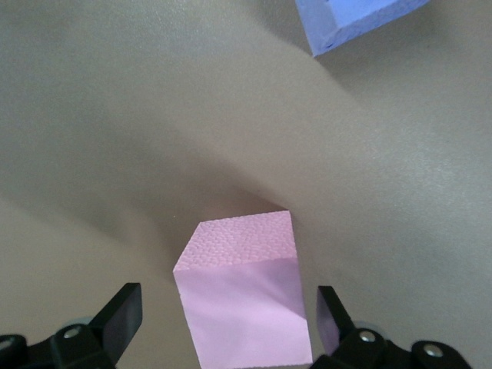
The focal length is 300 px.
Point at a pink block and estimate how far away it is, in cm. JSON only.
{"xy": [238, 280], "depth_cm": 13.4}
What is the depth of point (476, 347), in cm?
21.1
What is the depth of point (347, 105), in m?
0.17
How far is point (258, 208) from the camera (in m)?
0.19
